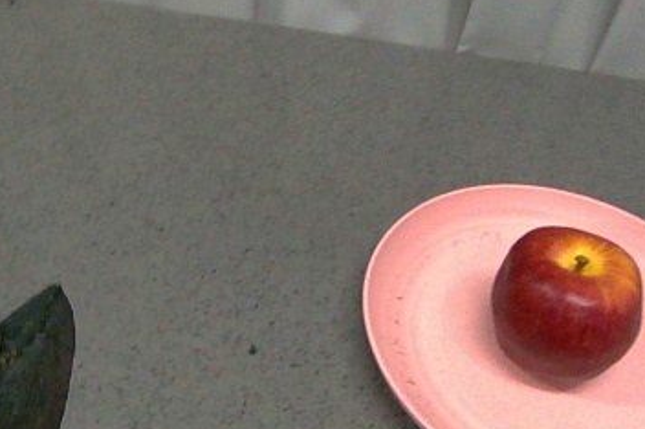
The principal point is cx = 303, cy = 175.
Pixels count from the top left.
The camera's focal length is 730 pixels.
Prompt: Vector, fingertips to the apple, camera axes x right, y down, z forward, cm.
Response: (12.1, 3.9, 26.0)

